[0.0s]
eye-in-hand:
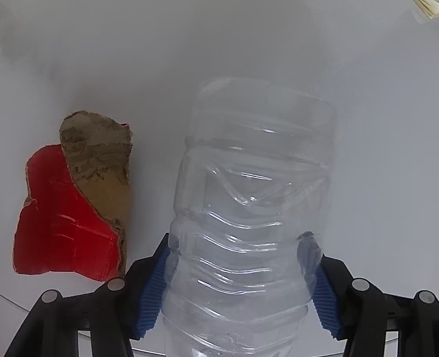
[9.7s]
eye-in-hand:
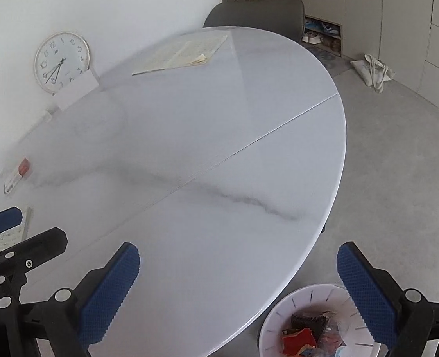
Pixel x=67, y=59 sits 0.73 m from the camera.
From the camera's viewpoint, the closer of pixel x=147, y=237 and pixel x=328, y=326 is pixel x=147, y=237.
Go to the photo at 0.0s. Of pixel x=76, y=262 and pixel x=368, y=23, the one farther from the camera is pixel x=368, y=23.
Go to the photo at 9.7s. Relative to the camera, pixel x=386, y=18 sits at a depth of 1.13 m.
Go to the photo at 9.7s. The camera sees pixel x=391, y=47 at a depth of 1.27 m.
